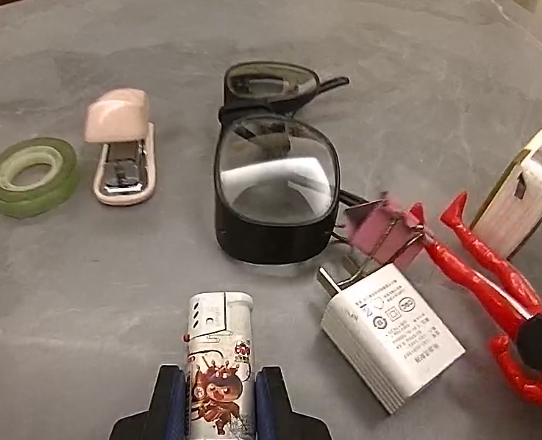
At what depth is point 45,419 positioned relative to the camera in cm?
12.6

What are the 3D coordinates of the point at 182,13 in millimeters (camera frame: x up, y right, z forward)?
(179, -71, 355)

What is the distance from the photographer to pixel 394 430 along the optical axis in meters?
0.136

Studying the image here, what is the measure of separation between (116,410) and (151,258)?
6.5 cm

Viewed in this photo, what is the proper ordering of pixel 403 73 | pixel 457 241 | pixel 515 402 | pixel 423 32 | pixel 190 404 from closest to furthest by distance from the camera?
pixel 190 404
pixel 515 402
pixel 457 241
pixel 403 73
pixel 423 32

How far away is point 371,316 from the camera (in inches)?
5.60

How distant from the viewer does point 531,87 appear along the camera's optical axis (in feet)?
1.110

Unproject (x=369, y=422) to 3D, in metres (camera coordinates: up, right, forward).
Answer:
(-0.066, 0.034, 0.138)

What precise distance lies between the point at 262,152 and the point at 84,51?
7.81 inches

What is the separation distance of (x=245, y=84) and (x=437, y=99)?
140 millimetres

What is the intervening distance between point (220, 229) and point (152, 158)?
0.183ft

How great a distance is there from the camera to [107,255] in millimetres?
175

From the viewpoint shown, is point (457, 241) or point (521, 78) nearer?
point (457, 241)

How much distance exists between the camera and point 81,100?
25.3 centimetres

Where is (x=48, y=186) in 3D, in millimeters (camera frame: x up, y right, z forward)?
(17, -100, 188)

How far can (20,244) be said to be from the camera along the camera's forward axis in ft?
0.572

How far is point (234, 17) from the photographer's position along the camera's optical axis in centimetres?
35.3

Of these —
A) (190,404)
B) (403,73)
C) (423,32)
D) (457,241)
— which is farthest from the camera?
(423,32)

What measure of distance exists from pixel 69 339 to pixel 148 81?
18.0cm

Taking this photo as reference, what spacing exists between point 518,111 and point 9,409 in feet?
1.178

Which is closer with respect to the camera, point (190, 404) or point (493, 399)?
point (190, 404)

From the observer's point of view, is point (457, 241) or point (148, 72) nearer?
point (457, 241)

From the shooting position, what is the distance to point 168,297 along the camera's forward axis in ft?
0.540
